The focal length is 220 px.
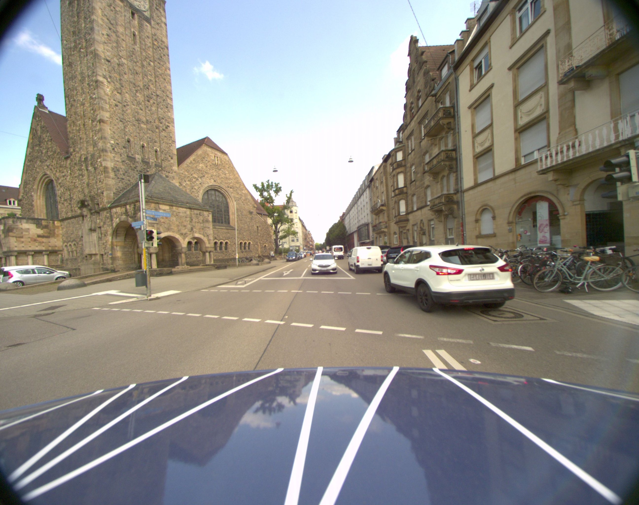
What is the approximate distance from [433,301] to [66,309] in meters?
13.8

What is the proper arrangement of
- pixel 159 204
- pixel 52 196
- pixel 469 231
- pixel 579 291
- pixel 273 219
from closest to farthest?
pixel 579 291 < pixel 469 231 < pixel 159 204 < pixel 52 196 < pixel 273 219

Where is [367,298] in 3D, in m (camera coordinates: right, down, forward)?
(1.62, 1.50, 7.75)

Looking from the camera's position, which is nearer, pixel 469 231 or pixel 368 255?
pixel 368 255

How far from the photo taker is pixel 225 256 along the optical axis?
117 feet

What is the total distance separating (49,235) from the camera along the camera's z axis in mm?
24720

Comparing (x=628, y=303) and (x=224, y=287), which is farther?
(x=224, y=287)

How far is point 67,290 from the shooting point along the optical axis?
1407cm

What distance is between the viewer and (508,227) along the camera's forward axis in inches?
546

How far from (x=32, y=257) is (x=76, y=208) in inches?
265

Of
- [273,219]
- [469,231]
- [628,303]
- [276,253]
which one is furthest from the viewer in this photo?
[273,219]

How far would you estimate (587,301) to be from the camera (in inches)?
225

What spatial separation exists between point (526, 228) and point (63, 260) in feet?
143

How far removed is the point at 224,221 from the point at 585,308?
3904cm

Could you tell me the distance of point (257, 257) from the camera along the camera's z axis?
40820 mm

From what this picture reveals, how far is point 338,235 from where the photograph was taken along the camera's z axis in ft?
255

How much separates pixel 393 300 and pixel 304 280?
6.86 meters

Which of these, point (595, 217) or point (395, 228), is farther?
point (395, 228)

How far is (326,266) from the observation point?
14.8 meters

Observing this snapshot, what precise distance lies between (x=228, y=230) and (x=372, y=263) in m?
29.4

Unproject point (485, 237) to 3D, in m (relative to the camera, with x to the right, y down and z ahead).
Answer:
(11.58, -1.20, 15.78)

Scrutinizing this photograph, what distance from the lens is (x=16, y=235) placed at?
2271 centimetres

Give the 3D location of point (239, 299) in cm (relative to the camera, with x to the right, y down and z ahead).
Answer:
(-329, 180, 910)
